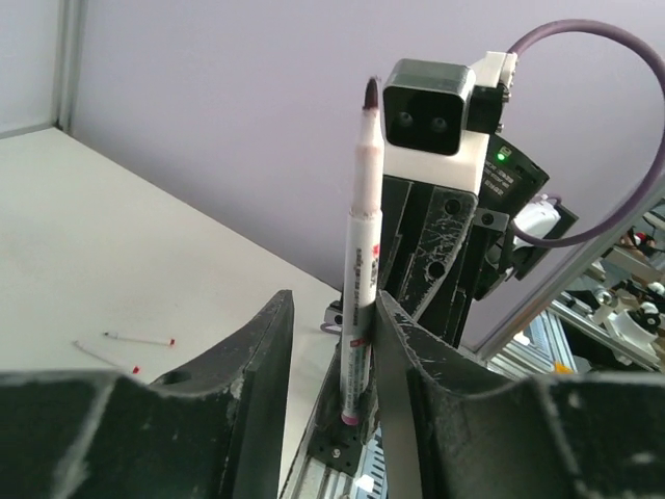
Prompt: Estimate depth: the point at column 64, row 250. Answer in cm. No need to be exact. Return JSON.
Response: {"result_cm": 60}

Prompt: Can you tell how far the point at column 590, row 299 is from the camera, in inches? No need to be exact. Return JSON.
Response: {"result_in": 52}

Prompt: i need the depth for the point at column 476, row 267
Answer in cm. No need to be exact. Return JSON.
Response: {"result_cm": 22}

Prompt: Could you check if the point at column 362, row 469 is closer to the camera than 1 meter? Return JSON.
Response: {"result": true}

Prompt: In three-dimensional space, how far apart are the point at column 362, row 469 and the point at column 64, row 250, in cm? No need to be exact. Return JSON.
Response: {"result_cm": 53}

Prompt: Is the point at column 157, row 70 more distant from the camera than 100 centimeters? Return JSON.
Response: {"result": false}

